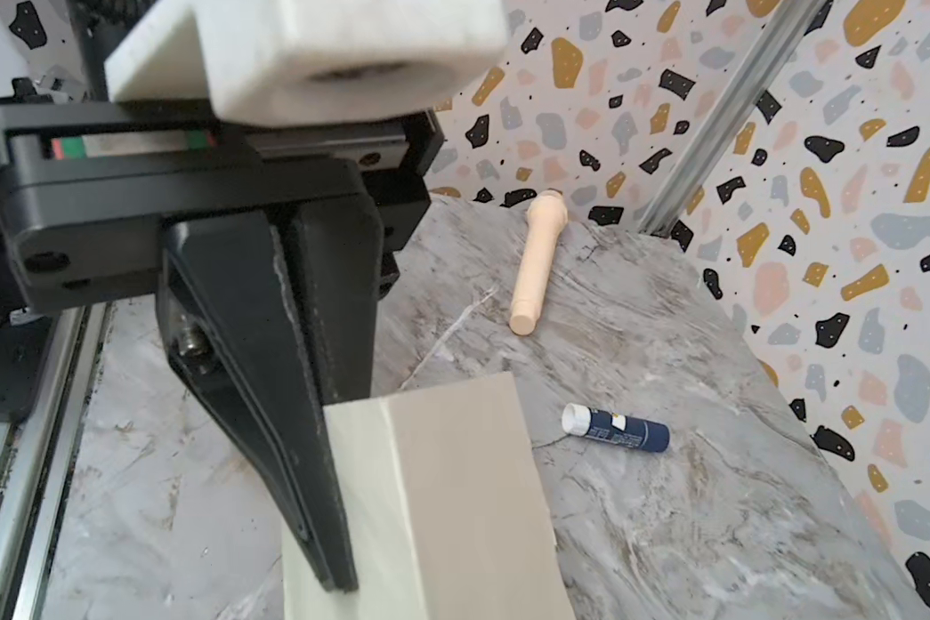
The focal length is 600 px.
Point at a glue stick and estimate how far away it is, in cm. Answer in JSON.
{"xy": [618, 430], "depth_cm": 52.8}
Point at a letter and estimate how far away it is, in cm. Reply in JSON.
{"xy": [443, 544], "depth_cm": 11.9}
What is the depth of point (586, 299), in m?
0.691
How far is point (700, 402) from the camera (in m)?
0.632
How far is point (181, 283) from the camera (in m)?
0.123
